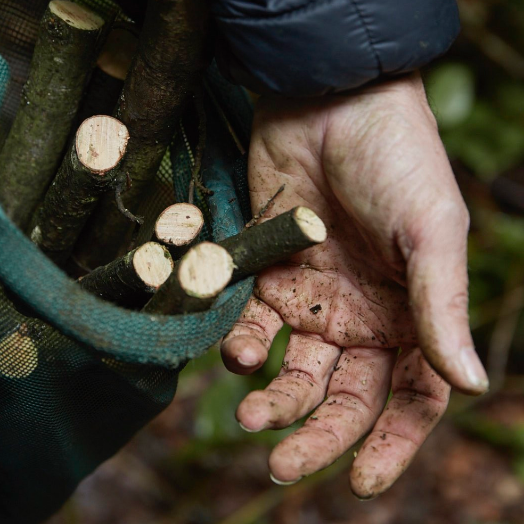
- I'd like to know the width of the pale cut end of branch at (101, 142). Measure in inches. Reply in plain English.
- It measures about 0.9 in.
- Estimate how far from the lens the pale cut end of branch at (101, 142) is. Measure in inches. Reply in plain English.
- The camera is 13.7 in from the pale cut end of branch at (101, 142).
